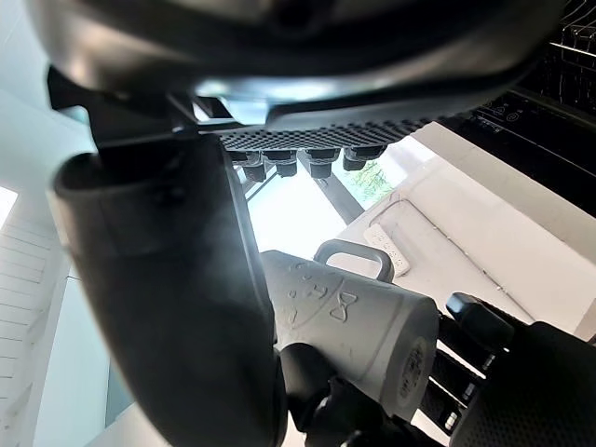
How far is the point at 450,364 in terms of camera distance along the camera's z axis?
0.164 meters

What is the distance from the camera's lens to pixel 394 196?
1.134 m

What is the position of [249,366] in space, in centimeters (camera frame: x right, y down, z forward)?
(-1.2, 3.2, 6.6)

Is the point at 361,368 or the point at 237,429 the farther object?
the point at 361,368

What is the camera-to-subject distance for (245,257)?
0.203 feet

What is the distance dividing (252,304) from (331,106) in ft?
0.148

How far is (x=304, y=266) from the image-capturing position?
0.526 ft

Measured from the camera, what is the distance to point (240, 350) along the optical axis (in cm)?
6.4

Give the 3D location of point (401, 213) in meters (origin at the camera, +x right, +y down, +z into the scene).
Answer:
(0.386, -0.054, 1.081)

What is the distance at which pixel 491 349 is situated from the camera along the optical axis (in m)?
0.149

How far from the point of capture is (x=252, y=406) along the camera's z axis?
0.068m

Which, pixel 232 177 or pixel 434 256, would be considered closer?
pixel 232 177

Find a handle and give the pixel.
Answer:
[359,257]

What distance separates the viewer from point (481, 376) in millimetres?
152

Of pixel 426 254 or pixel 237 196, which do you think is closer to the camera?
pixel 237 196

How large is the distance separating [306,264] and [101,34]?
13.6cm

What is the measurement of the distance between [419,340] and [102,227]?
13.0 cm

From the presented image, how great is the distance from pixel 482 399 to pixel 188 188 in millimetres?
174
